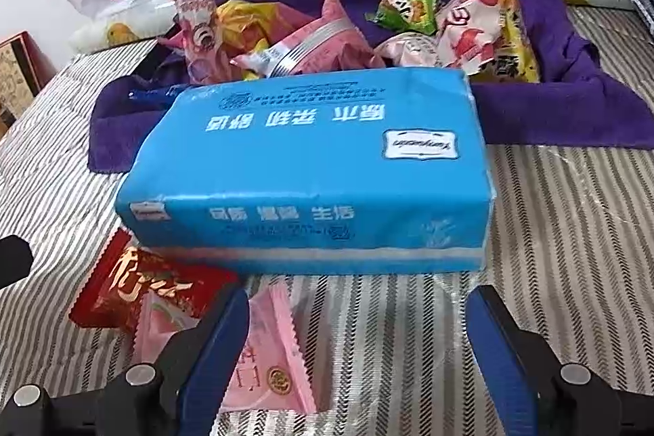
**Question:** need width of the blue tissue pack
A rough figure will do.
**Answer:** 92 mm

**Question:** Straight-line distance, the blue tissue pack @ x=358, y=171 to the purple towel @ x=576, y=104? A rough figure will do.
**Answer:** 139 mm

**Question:** Who is nearer to the camera, the purple towel @ x=576, y=104 or the blue tissue pack?
**Answer:** the blue tissue pack

